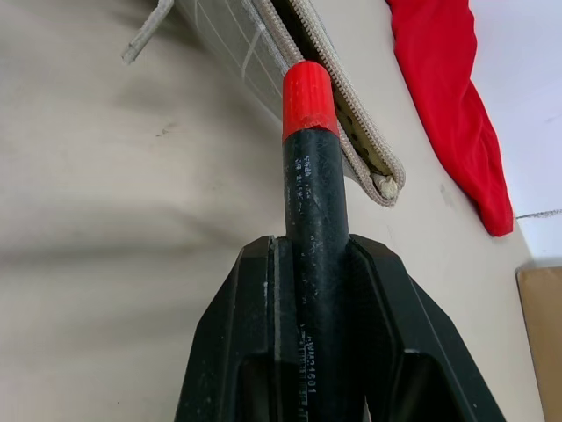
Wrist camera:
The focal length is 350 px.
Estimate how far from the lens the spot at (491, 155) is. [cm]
50.2
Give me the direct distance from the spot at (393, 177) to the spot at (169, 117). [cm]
12.3
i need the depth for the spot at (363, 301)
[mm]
71
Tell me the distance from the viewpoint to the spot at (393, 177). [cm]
14.1
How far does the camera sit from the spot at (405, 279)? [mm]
70
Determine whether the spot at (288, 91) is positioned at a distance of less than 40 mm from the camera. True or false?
False.
